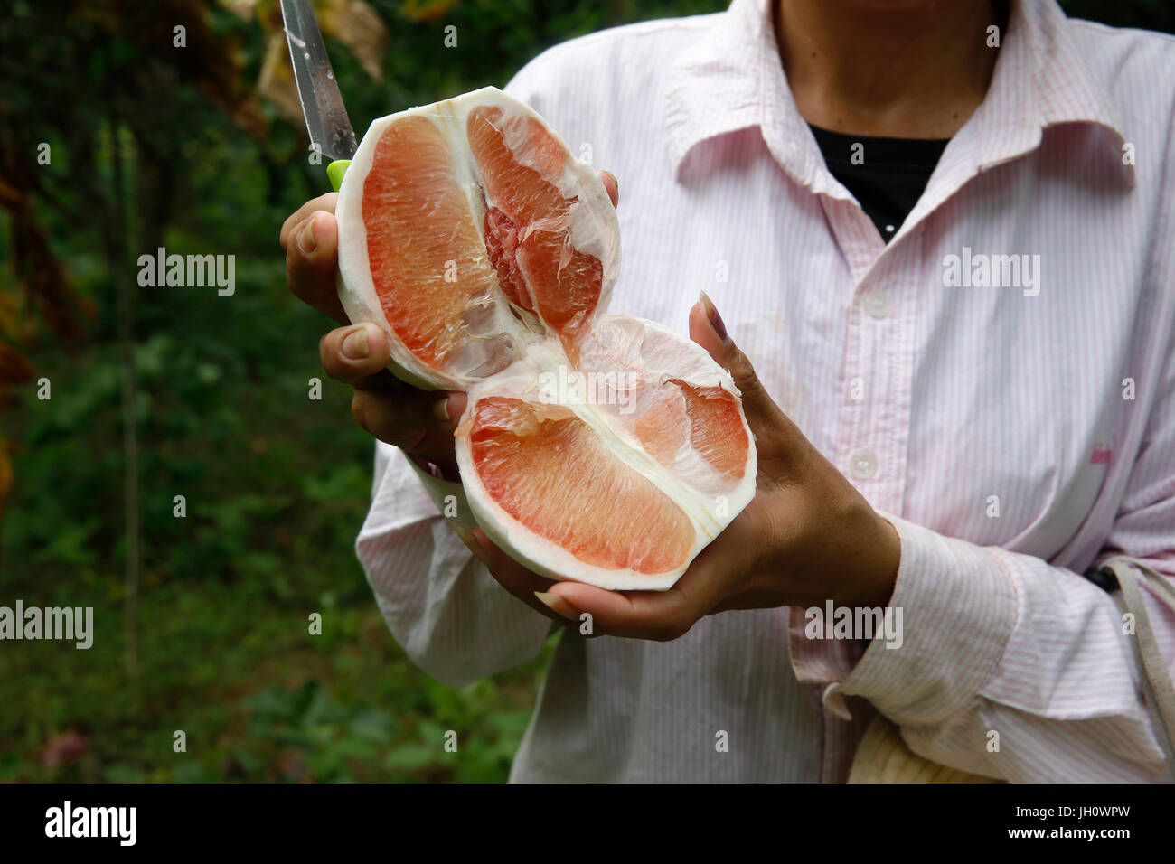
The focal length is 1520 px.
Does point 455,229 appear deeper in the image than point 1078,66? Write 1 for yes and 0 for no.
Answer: 0
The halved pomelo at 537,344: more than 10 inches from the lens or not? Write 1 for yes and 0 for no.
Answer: 1
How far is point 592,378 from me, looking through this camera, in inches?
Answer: 29.1 inches
